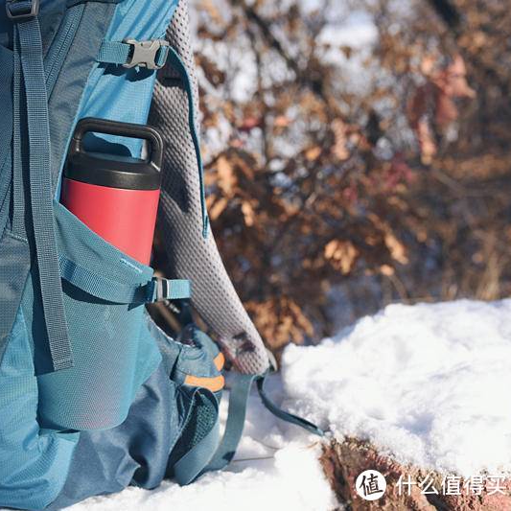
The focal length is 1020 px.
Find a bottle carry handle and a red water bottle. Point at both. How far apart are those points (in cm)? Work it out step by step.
Bottle carry handle: at (120, 131), depth ≈ 80.4 cm
Red water bottle: at (116, 187), depth ≈ 79.7 cm
Offset in the image plane ≈ 4.5 cm
Depth offset = 80.4 - 79.7 = 0.7 cm
Total distance = sqrt(offset in the image plane^2 + depth offset^2) = sqrt(4.5^2 + 0.7^2) = 4.6 cm
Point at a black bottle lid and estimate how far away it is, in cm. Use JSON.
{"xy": [115, 162], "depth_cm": 80.1}
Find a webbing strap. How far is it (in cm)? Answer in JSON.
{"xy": [42, 186], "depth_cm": 77.6}
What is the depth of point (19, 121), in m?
0.78
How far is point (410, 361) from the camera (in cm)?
100.7
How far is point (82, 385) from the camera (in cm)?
80.9
